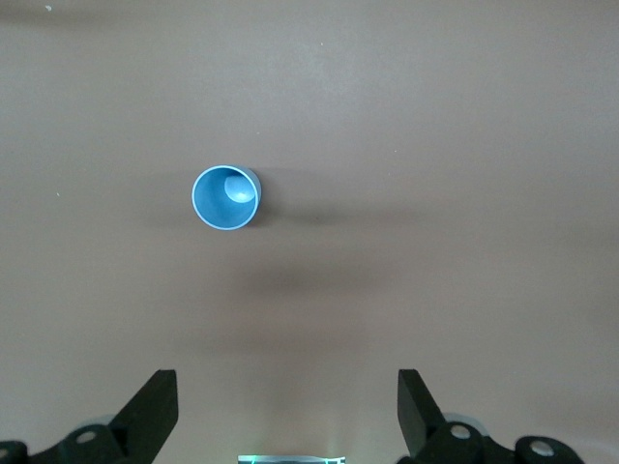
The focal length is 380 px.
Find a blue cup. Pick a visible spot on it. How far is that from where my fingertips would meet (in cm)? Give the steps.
Where the fingertips would meet: pixel (289, 377), depth: about 16.4 cm
Blue cup: pixel (226, 192), depth: about 54.1 cm
Ahead = object depth - fingertip depth = 54.1 - 16.4 = 37.7 cm
Right of the fingertips: about -11.3 cm
Down from the fingertips: about -12.5 cm
Total distance = sqrt(ahead^2 + right^2 + down^2) = sqrt(37.7^2 + (-11.3)^2 + (-12.5)^2) = 41.3 cm
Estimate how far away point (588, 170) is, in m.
0.537
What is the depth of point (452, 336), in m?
0.625
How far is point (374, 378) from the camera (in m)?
0.651
